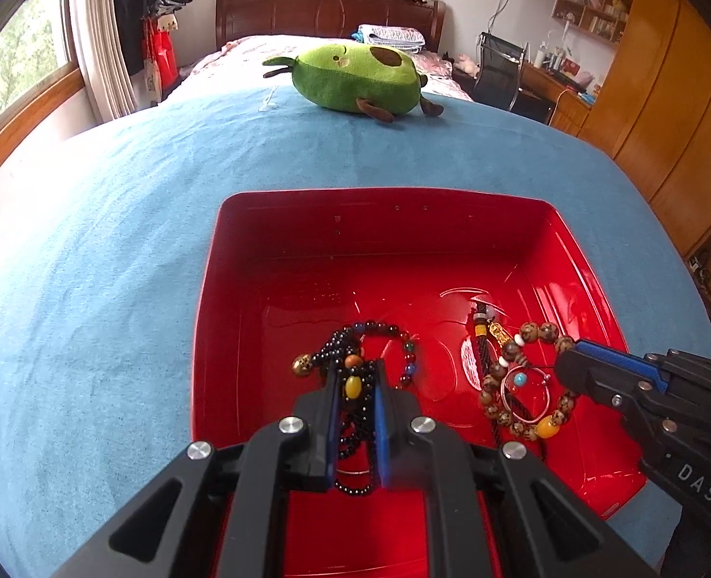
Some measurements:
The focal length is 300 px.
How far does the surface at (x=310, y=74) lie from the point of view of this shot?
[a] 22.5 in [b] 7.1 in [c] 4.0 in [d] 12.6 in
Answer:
[d]
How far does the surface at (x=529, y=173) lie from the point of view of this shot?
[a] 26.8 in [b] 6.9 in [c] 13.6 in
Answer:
[c]
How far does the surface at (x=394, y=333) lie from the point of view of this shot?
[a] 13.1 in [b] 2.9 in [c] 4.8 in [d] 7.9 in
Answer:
[d]
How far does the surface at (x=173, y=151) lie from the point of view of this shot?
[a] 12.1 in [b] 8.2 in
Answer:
[a]
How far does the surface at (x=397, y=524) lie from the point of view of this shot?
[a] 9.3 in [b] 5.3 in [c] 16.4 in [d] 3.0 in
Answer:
[b]
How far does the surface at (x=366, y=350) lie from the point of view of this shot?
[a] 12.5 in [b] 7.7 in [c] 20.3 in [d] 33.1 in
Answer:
[b]
